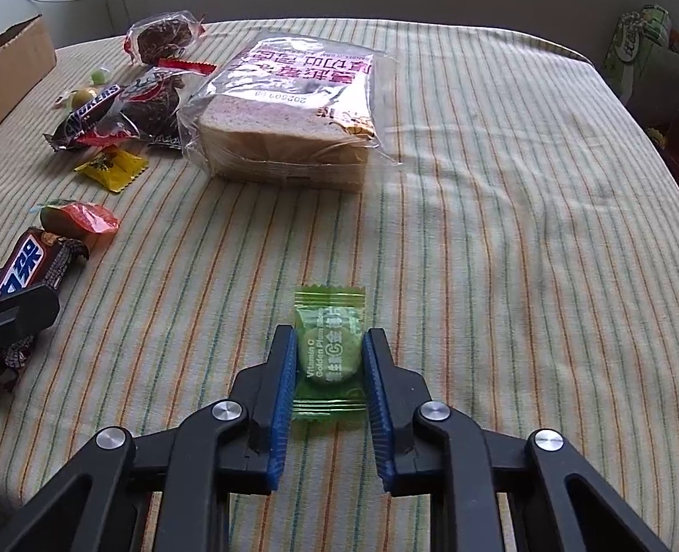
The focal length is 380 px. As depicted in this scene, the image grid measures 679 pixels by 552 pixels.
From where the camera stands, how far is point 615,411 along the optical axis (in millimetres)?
114

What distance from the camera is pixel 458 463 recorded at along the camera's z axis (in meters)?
0.065

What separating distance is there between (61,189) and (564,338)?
265mm

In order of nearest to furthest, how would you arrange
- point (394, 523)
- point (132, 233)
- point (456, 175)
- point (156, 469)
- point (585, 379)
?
point (156, 469), point (394, 523), point (585, 379), point (132, 233), point (456, 175)

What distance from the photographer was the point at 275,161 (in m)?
0.155

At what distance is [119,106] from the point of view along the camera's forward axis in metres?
0.176

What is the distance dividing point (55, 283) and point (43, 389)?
0.150 ft

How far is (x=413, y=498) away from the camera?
0.104 metres

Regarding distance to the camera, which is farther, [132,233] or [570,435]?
[132,233]

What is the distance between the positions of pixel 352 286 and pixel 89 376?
4.30 inches

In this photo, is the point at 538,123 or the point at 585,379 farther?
the point at 538,123

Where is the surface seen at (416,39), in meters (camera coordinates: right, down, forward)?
(0.068, -0.198, 0.272)

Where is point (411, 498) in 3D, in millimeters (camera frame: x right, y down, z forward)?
(23, 71, 104)

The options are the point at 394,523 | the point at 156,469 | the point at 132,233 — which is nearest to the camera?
the point at 156,469

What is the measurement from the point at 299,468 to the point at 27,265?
0.136 meters

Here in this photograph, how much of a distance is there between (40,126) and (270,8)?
1.839ft

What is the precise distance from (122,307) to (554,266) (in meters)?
0.185

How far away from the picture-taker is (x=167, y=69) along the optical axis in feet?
0.637

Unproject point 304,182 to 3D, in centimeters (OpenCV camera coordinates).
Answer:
(-1.6, -4.1, 16.4)

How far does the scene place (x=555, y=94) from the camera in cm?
23.0

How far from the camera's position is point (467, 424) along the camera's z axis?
0.253ft

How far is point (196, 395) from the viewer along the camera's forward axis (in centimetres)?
12.0
